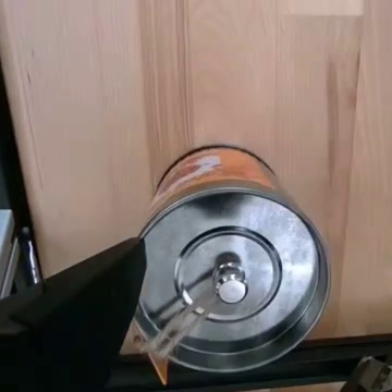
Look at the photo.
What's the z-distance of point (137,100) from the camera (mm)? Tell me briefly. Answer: Looks like 203 mm.
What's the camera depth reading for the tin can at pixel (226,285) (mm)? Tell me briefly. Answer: Depth: 125 mm.
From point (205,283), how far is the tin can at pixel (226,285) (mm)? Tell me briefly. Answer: Looks like 9 mm.
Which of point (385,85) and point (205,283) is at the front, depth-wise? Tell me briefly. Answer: That's point (205,283).
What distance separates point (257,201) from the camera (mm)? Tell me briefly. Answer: Close to 125 mm.
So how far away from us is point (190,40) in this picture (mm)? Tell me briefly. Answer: It's roughly 192 mm from the lens.
